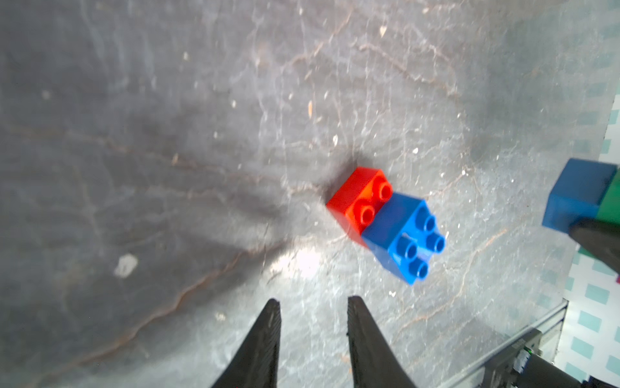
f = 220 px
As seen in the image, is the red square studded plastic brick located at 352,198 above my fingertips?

Yes

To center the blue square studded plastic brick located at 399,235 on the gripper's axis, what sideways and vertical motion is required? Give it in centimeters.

Right 4.2 cm / up 2.2 cm

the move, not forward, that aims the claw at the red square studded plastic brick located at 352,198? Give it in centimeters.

Right 2.2 cm / up 3.2 cm

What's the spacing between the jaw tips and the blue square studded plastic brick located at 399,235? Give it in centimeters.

5.2 cm

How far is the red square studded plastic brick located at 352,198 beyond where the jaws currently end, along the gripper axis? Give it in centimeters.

3.8 cm

